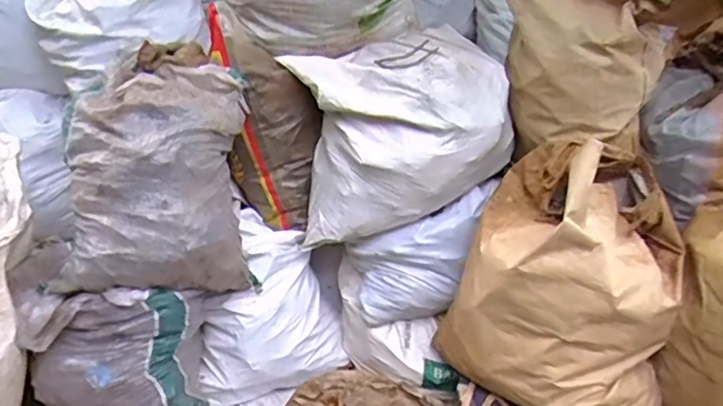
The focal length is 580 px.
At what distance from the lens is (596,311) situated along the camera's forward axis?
2.575 feet

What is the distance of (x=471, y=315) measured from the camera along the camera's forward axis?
91.8 centimetres

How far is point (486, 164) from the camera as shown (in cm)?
100.8

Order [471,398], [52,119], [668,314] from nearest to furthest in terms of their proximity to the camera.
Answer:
[668,314], [471,398], [52,119]

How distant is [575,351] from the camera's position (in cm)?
82.3

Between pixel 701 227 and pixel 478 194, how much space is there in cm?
35.8

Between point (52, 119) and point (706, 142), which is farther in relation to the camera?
point (52, 119)

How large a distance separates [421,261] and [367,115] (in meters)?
0.283

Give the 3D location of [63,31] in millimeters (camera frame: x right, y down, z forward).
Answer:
(-513, -295, 996)

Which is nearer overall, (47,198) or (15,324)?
(15,324)

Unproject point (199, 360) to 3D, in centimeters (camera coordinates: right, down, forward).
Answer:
(-31.8, 31.1, 113.8)

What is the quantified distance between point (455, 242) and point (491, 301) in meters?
0.186

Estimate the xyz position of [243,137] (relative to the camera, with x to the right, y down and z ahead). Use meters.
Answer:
(-0.216, -0.120, 1.061)

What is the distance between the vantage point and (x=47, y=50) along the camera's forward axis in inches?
40.57

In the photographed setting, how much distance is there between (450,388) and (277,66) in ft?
2.227

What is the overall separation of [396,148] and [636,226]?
389 mm

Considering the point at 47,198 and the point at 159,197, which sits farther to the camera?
the point at 47,198

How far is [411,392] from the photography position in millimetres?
1087

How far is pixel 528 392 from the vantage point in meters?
0.886

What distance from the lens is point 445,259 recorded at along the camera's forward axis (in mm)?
1046

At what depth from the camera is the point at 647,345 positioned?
83.0cm

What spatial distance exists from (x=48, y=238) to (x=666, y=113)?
1215 millimetres

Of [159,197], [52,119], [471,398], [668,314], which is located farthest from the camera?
[52,119]
